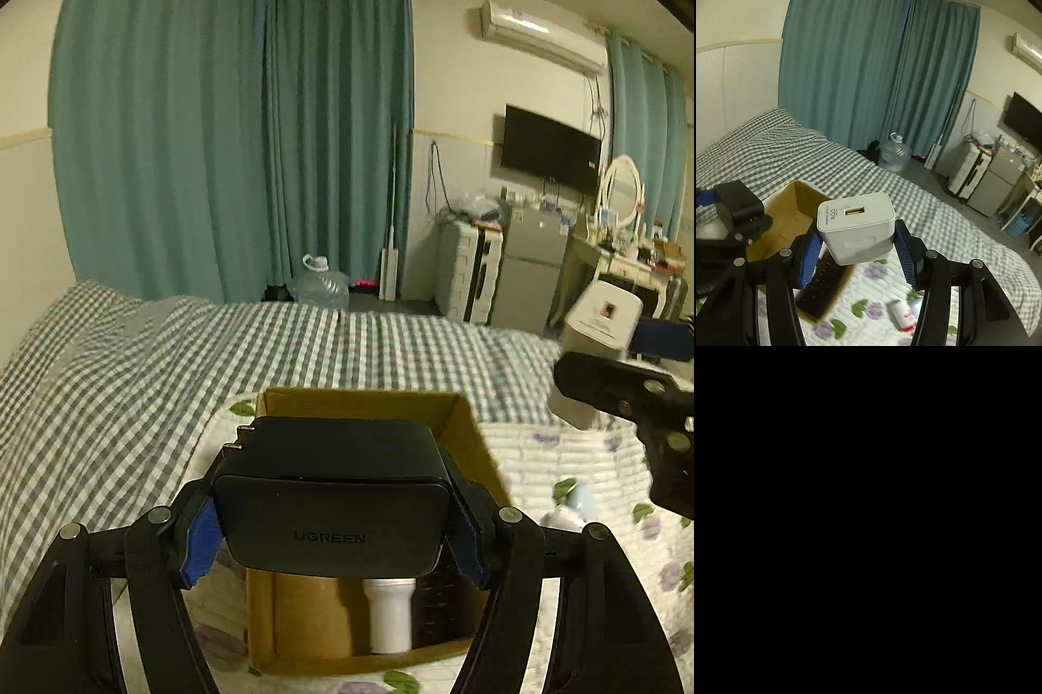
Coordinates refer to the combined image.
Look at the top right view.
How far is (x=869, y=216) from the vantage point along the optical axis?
0.09 m

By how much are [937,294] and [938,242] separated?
0.39 m

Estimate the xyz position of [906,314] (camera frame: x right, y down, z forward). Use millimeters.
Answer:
(80, 282, 232)

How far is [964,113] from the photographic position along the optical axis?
1627mm

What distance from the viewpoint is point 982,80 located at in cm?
133.8

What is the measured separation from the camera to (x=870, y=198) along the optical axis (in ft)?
0.35

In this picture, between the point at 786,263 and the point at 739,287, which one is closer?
the point at 739,287

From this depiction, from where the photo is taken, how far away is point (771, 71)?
0.64 m

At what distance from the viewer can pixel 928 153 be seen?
2.14m

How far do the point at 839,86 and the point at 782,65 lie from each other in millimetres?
558

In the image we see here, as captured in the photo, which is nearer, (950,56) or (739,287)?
(739,287)

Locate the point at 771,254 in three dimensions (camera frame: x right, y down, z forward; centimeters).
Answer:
(-21.3, 18.0, 28.4)

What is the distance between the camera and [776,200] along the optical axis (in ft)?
0.93

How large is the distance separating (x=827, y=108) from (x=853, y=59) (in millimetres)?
493

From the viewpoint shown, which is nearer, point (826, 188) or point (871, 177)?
point (826, 188)

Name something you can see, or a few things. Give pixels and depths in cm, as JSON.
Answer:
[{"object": "box", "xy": [795, 213], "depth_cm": 37.4}, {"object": "red label", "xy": [902, 315], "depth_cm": 23.1}, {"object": "black remote", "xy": [822, 285], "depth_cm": 25.5}]

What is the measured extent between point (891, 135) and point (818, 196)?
1384mm

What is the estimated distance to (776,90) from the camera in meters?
0.74
